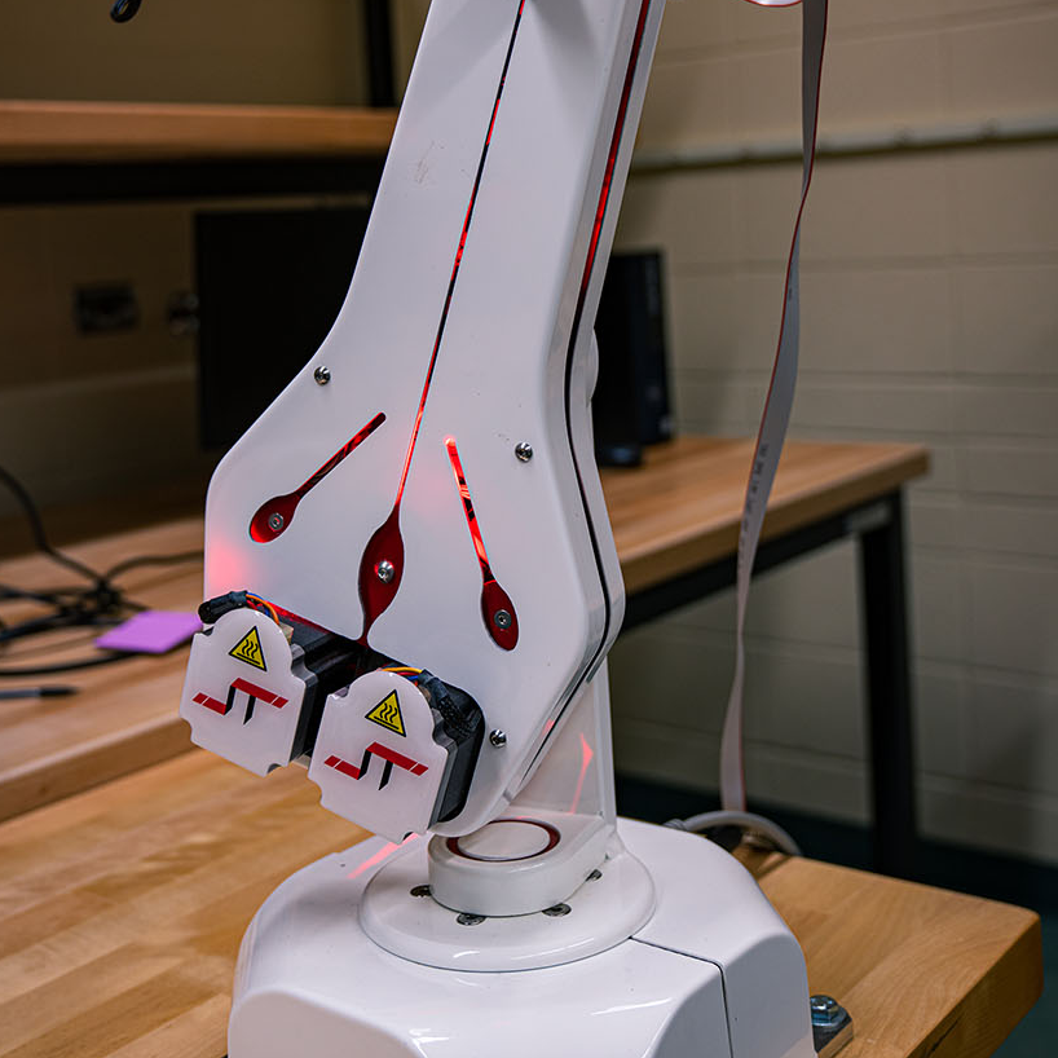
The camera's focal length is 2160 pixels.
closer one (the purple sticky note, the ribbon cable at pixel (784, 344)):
The ribbon cable
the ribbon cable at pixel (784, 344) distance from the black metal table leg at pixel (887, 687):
1.0 metres
